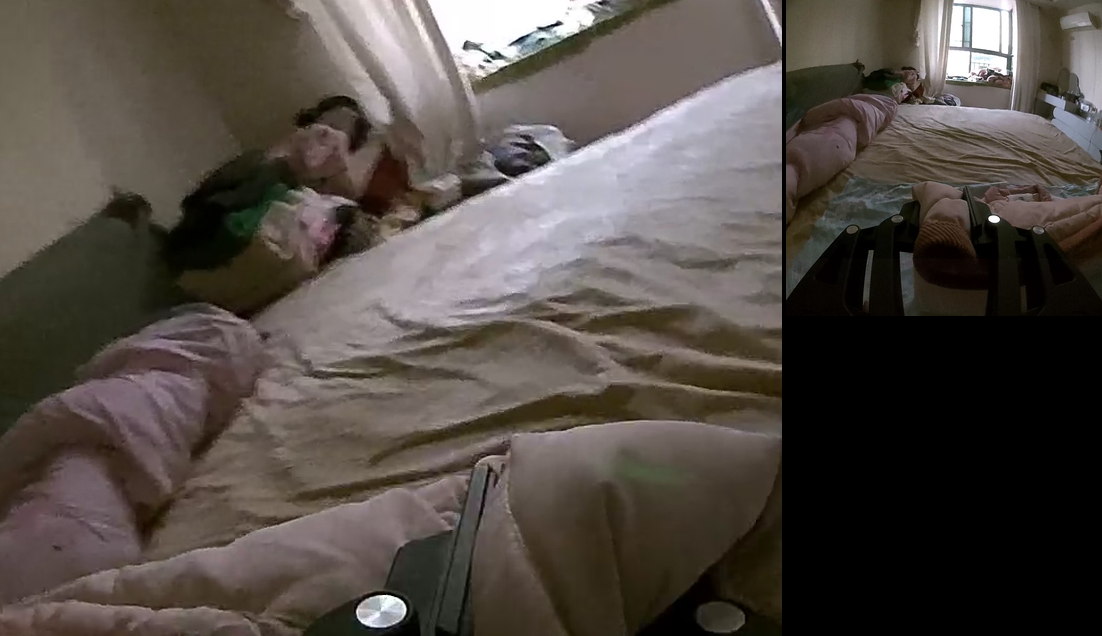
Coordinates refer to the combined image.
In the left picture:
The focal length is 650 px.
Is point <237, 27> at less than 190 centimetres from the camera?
no

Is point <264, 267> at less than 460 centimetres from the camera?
yes

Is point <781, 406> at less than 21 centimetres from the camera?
no

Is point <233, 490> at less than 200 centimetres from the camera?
yes

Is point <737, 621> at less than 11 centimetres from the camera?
yes

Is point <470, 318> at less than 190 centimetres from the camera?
yes

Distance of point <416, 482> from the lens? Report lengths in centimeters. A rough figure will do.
67 centimetres

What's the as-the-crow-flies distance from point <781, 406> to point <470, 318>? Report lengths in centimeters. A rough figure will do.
56 centimetres

